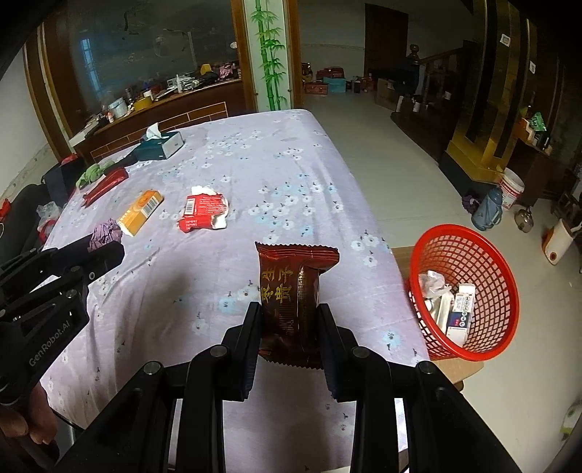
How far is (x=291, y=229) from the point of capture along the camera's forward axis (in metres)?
0.331

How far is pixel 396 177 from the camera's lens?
162.5 cm

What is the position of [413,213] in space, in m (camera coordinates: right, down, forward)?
(0.887, -0.268, 1.372)

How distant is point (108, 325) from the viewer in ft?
0.806

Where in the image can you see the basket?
(483, 255)

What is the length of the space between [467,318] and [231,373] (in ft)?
1.213

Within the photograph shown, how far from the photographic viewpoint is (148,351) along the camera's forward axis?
226 millimetres

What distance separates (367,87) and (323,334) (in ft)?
15.759

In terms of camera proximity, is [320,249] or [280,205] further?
[280,205]

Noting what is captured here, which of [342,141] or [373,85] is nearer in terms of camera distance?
[342,141]

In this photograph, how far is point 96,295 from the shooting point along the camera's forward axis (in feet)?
0.915

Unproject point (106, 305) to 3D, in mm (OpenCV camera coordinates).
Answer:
(-293, 88, 267)

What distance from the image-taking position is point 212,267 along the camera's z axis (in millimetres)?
299

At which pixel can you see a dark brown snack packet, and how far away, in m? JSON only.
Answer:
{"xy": [291, 291], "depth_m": 0.109}

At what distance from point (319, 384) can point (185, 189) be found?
427 millimetres

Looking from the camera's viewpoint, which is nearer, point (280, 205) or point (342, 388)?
point (342, 388)

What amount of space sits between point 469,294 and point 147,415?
1.403 feet

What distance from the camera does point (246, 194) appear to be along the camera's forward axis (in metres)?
0.391

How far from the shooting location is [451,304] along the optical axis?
0.299 meters
